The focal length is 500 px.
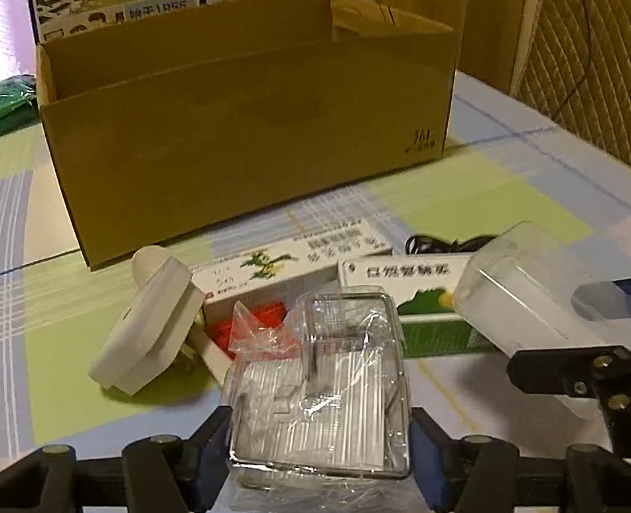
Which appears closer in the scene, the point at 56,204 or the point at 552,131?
the point at 56,204

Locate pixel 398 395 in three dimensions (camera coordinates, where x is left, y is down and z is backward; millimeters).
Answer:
(-25, 42, -143)

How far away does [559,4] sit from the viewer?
0.87 m

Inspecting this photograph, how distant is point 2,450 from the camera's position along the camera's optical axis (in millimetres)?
217

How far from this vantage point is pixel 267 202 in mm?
390

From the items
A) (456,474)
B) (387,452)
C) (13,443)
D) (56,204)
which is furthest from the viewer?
(56,204)

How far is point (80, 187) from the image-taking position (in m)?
0.30

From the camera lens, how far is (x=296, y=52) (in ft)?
1.06

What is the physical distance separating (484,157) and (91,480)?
467 mm

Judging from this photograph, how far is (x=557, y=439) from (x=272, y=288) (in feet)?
0.60

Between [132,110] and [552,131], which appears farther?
[552,131]

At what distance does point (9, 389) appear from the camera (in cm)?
25.0

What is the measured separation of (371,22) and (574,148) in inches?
10.54

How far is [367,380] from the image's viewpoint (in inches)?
5.84

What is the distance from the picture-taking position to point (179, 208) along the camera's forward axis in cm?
34.9

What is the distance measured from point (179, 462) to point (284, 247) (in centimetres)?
22.1

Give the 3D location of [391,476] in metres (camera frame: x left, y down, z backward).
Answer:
(-0.021, 0.059, -0.124)
